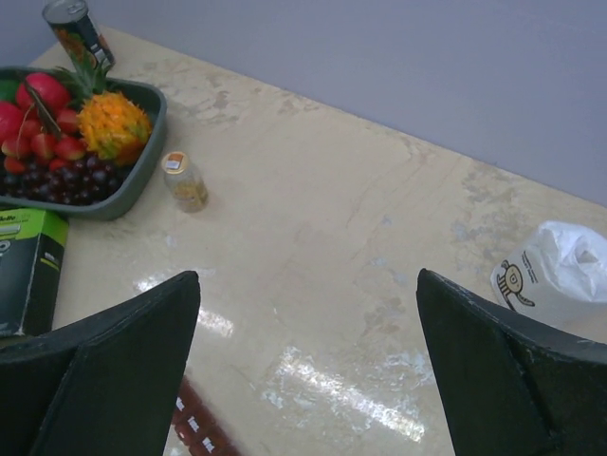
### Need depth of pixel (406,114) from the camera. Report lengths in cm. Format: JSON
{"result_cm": 62.2}

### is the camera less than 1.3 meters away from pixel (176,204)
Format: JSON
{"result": true}

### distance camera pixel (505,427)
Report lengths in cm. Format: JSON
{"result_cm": 8.2}

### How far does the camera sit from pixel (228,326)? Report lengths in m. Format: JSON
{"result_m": 0.498}

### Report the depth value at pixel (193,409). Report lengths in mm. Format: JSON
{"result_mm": 431}

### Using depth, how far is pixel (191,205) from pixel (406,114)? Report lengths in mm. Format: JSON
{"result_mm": 379}

